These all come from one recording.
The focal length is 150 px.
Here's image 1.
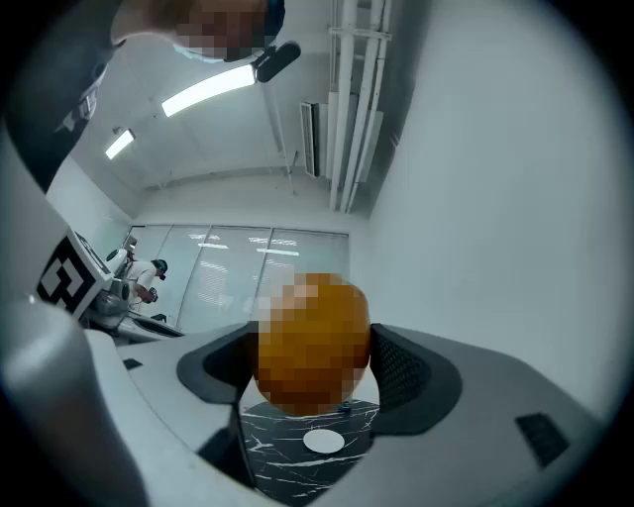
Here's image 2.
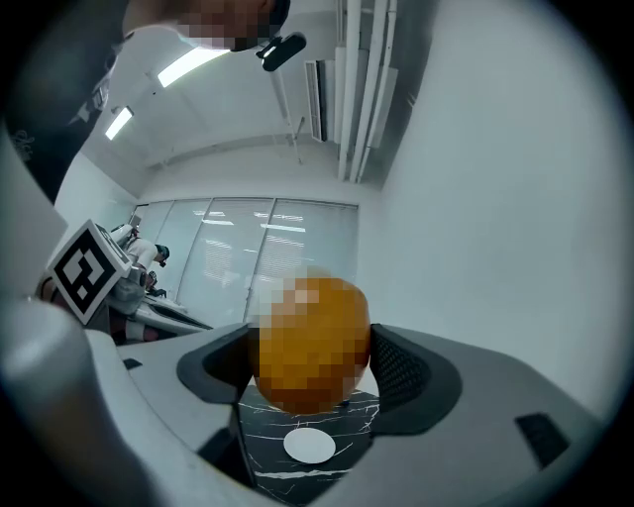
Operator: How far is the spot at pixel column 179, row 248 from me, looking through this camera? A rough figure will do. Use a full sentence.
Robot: The spot at pixel column 179, row 248 appears at a camera distance of 74 in.
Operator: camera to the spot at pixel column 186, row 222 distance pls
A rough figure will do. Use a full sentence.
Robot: The camera is separated from the spot at pixel column 186, row 222 by 80 in.
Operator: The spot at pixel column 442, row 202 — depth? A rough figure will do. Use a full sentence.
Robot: The z-distance from the camera to the spot at pixel column 442, row 202 is 24 in.
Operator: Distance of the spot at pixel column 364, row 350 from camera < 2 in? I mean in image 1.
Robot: no
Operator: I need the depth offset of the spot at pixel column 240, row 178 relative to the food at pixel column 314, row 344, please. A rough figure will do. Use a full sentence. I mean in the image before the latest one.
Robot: The distance from the camera to the spot at pixel column 240, row 178 exceeds that to the food at pixel column 314, row 344 by 111 in.
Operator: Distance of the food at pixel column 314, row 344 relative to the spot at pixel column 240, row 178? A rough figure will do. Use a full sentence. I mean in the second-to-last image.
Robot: The distance of the spot at pixel column 240, row 178 from the food at pixel column 314, row 344 is about 144 in.
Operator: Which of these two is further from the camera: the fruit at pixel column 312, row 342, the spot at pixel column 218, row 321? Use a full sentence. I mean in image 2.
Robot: As for the fruit at pixel column 312, row 342 and the spot at pixel column 218, row 321, the farther away is the spot at pixel column 218, row 321.
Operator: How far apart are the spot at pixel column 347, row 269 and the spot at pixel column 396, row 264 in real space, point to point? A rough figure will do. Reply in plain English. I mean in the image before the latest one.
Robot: Straight-line distance, the spot at pixel column 347, row 269 to the spot at pixel column 396, row 264: 30 in.
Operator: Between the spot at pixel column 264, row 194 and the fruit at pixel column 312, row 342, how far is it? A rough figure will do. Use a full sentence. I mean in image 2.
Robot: The actual distance between the fruit at pixel column 312, row 342 and the spot at pixel column 264, row 194 is close to 89 in.
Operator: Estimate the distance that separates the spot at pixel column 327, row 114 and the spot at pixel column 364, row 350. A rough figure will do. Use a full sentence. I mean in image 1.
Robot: A string stretched from the spot at pixel column 327, row 114 to the spot at pixel column 364, row 350 would measure 74 in.
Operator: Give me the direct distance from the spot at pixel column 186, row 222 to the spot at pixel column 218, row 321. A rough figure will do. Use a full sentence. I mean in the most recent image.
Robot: A string stretched from the spot at pixel column 186, row 222 to the spot at pixel column 218, row 321 would measure 70 in.
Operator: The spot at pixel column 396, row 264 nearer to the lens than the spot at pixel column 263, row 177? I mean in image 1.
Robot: yes
